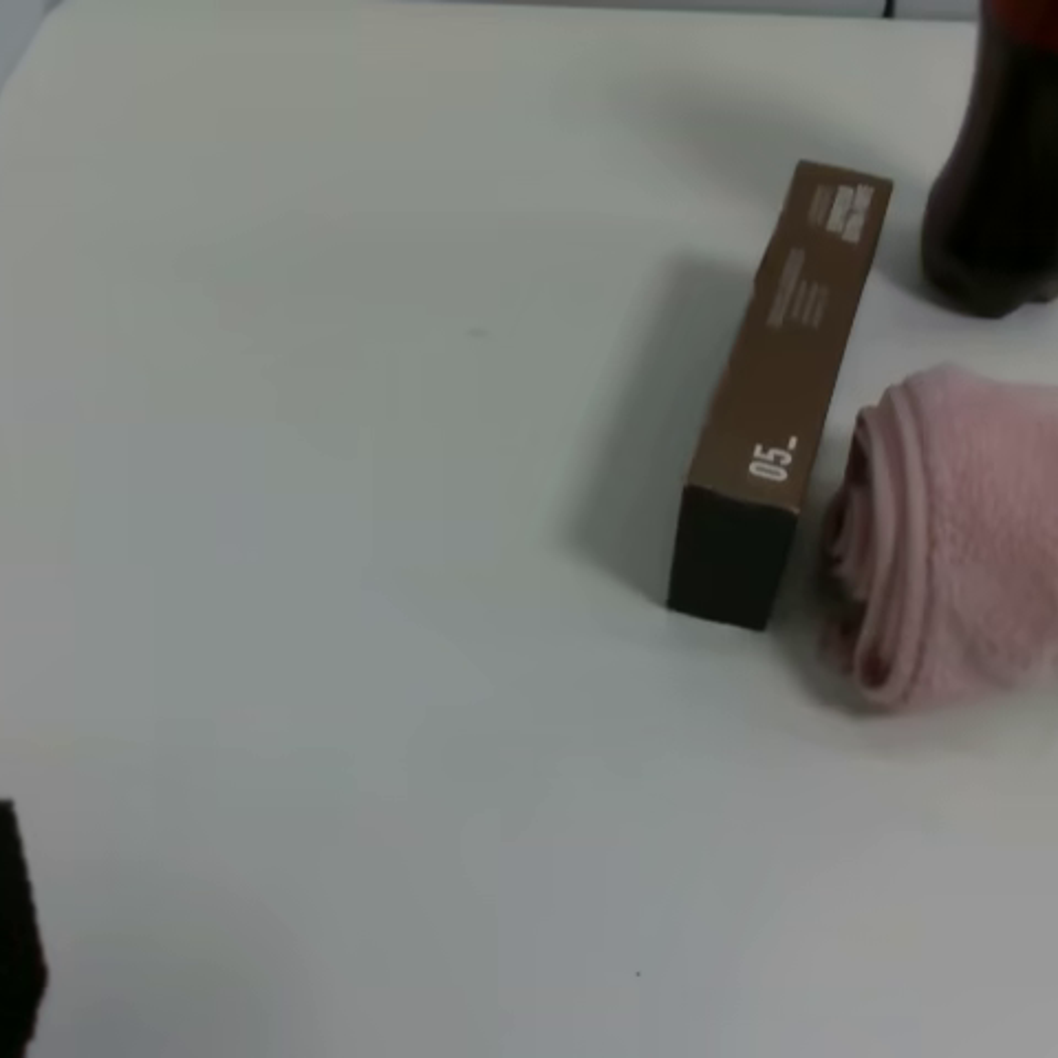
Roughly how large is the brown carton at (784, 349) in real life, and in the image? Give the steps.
Actual size: about 15.7 cm
Endpoints: (709, 617), (836, 168)
Size in pixels = sqrt((836 - 709)^2 + (617 - 168)^2) = 467 px
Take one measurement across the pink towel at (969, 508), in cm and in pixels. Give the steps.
Actual size: about 9.1 cm
Endpoints: (966, 370), (974, 694)
Size in pixels = sqrt((974 - 966)^2 + (694 - 370)^2) = 324 px
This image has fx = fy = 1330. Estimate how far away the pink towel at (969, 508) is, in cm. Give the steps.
Depth = focal length * actual size / size in pixels = 1330 * 9.1 / 324 = 37.4 cm
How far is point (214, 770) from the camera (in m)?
0.394
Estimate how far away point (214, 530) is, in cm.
44.7
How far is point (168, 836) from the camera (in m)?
0.382
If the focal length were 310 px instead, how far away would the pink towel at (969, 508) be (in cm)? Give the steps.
Depth = focal length * actual size / size in pixels = 310 * 9.1 / 324 = 8.7 cm
